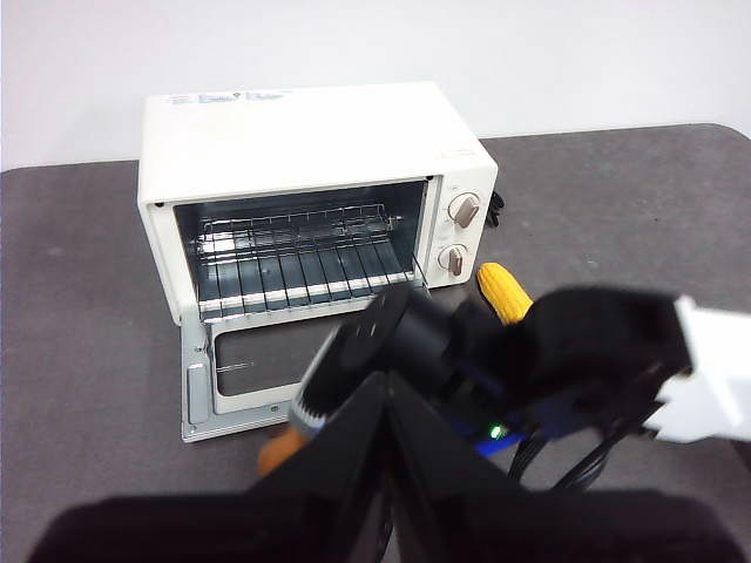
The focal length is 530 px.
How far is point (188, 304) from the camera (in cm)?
58.2
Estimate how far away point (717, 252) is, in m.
0.809
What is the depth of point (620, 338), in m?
0.246
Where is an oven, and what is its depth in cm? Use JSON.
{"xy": [384, 175], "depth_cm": 53.1}
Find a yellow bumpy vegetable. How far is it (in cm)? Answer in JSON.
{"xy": [501, 290], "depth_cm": 66.9}
